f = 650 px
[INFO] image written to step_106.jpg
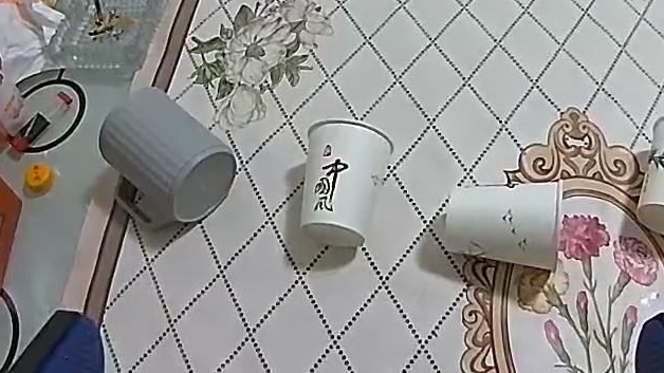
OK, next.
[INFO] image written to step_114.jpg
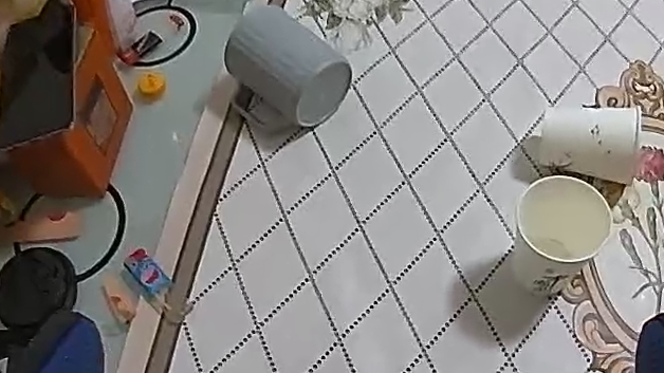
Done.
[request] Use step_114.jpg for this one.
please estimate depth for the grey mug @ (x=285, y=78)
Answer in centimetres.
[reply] Around 58.4 centimetres.
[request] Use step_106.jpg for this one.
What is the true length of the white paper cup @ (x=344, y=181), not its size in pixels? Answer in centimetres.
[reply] Around 10.4 centimetres.
